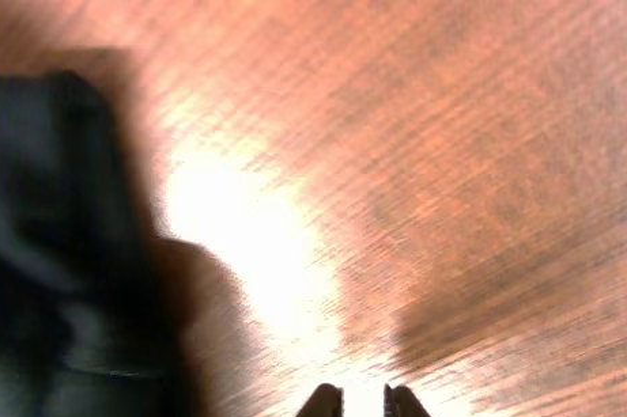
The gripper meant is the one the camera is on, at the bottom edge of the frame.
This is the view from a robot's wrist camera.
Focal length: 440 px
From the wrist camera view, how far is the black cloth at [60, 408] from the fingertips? approx 8.0 centimetres
